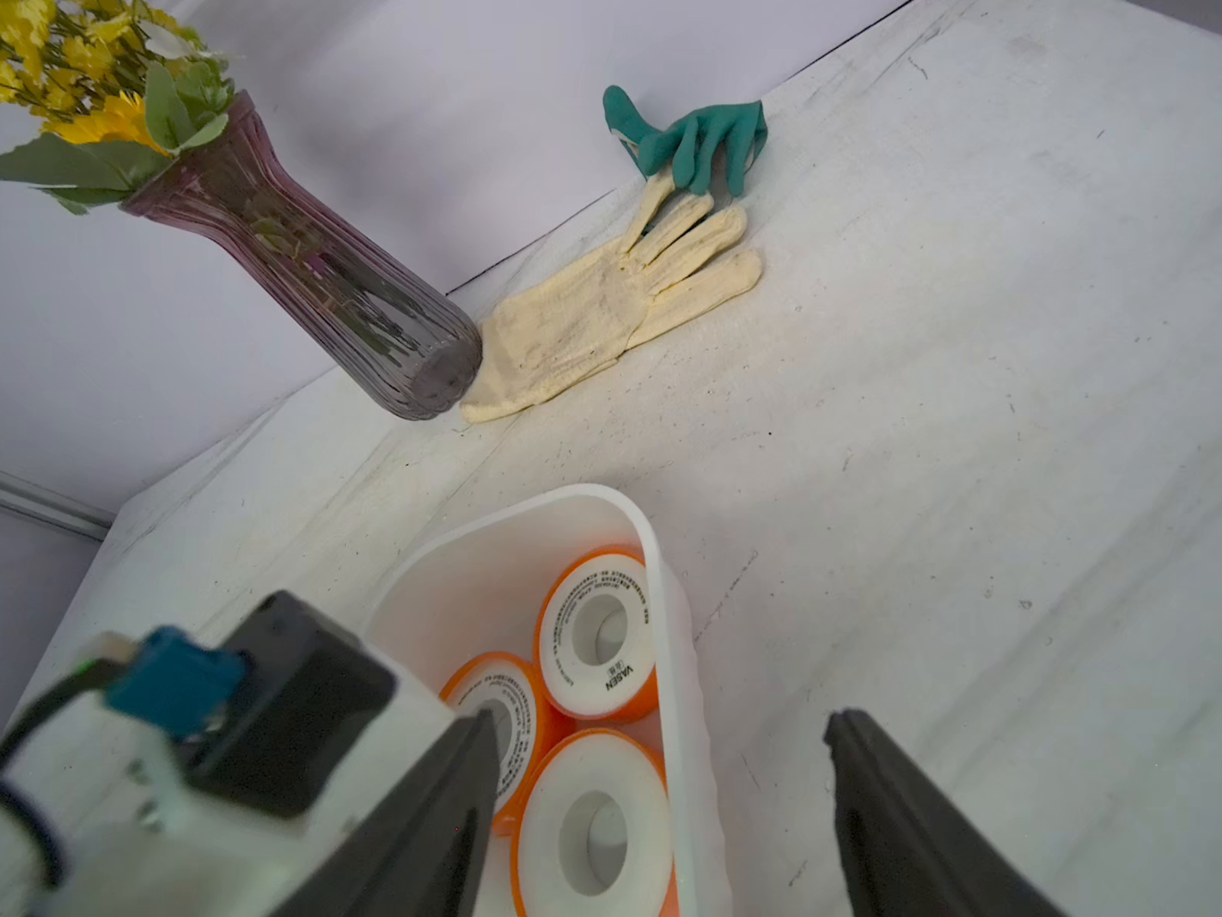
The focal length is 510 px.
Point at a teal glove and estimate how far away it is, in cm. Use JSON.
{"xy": [721, 122], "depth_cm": 38.3}
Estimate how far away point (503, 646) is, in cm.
28.6
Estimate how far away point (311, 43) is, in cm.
38.4
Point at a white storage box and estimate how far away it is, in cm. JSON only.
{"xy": [507, 545], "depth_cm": 26.2}
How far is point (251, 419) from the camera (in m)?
0.622
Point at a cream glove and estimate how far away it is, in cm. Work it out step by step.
Pixel: (635, 288)
Endpoints: (483, 352), (742, 210)
Size in pixels = √((742 - 483)² + (352 - 210)²) = 295 px
Real size ≈ 23.5 cm
Distance from the camera = focal length × real size / size in pixels = 510 × 23.5 / 295 = 40.6 cm
